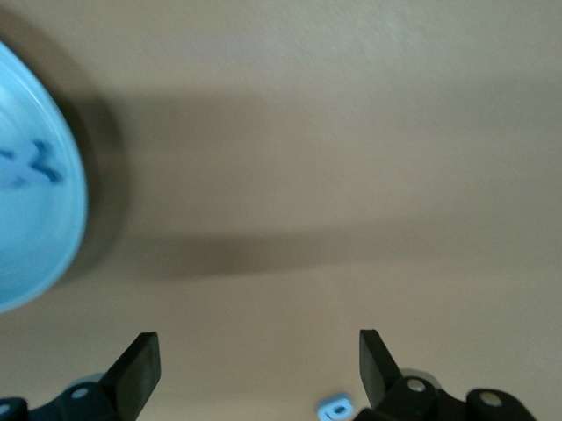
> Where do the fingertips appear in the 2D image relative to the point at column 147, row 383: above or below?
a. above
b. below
a. above
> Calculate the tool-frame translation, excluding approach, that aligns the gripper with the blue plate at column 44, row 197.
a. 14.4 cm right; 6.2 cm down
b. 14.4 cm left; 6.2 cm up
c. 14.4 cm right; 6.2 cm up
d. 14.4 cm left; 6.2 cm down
b. 14.4 cm left; 6.2 cm up
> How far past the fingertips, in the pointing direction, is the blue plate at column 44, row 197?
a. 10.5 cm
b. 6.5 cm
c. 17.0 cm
b. 6.5 cm
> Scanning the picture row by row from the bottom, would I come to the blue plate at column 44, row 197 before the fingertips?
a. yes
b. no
b. no
